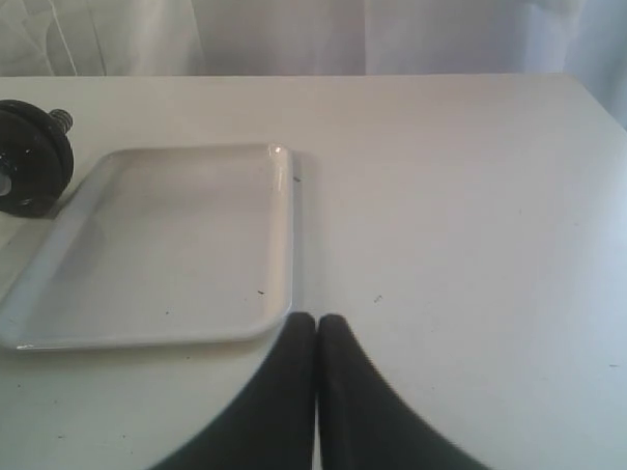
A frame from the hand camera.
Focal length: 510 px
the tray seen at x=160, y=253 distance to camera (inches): 16.7
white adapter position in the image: No white adapter in view
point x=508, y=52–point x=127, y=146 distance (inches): 21.9
